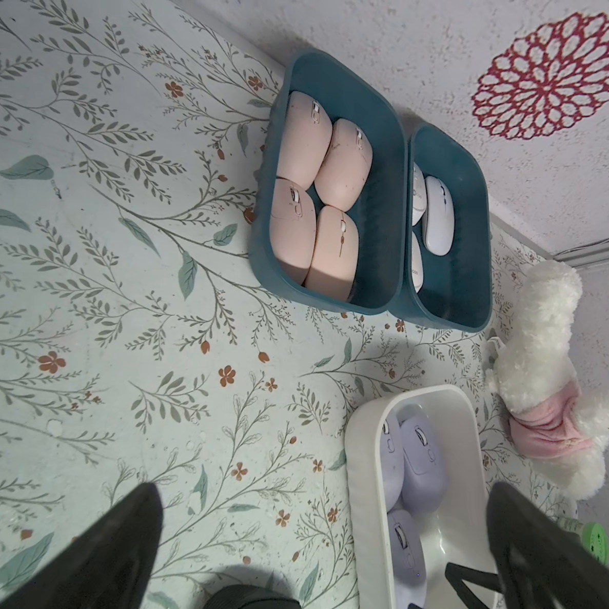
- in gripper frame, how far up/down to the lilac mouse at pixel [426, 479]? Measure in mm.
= 254 down
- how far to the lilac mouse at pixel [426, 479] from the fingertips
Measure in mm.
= 343
